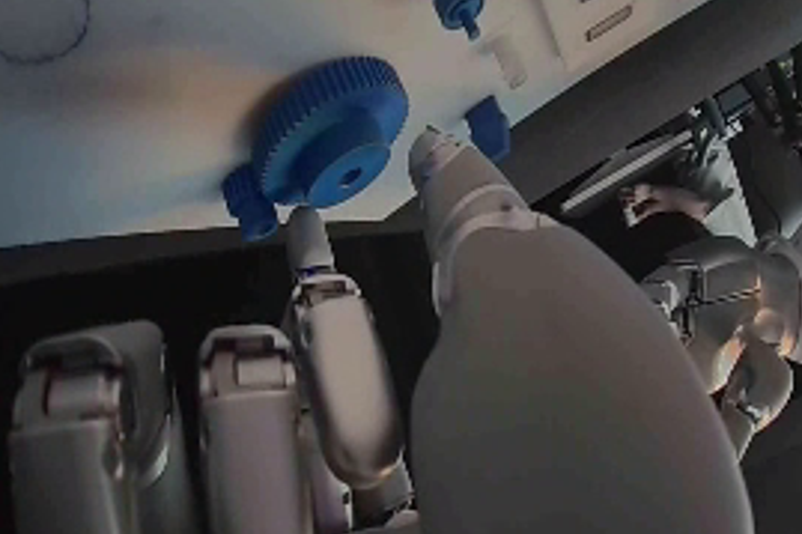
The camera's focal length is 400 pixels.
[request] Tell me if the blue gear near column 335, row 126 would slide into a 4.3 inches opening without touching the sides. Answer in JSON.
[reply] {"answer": true}
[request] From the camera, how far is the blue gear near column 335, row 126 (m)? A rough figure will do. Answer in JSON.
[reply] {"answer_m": 0.13}
